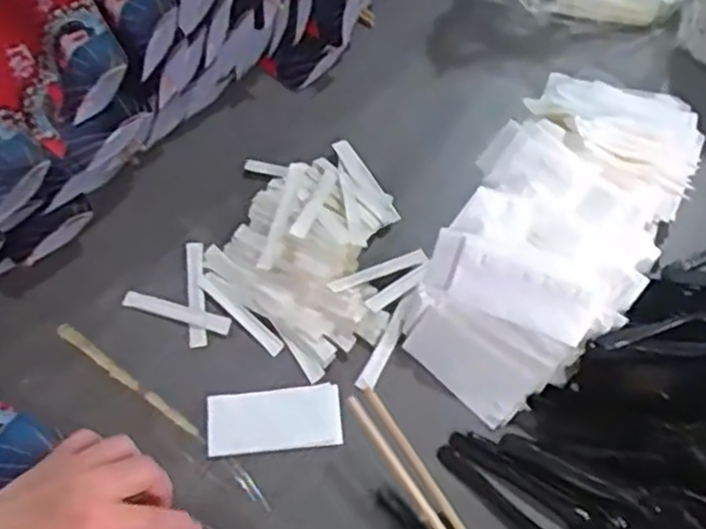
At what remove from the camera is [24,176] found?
0.59 metres

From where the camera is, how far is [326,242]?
0.60 meters

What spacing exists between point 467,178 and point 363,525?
0.928ft

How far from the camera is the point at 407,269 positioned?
2.007 feet

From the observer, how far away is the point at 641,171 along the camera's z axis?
1.861 feet

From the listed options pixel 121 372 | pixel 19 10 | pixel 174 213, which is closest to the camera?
pixel 121 372

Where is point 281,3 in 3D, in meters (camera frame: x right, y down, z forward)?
(-0.065, -0.236, 0.682)

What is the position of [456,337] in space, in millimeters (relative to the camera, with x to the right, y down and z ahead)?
(76, 53, 552)

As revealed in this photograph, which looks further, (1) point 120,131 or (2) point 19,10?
(2) point 19,10

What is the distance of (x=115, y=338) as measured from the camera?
0.60 m

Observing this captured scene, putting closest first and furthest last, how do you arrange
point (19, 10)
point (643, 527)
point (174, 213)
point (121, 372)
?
point (643, 527)
point (121, 372)
point (174, 213)
point (19, 10)

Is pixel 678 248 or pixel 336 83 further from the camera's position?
pixel 336 83

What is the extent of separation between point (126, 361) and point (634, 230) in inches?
15.86

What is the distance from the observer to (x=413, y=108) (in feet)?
2.28

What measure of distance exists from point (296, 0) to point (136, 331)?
330 mm

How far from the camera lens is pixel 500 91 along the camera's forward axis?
0.71 m

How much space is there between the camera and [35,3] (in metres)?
0.73

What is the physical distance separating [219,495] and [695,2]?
0.59 m

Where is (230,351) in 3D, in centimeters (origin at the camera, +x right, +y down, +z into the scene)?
(-9.6, 6.8, 59.0)

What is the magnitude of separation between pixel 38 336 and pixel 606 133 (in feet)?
1.55

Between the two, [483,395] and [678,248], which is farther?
[678,248]

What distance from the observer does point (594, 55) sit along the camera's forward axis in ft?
2.41

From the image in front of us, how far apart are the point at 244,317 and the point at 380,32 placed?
327mm
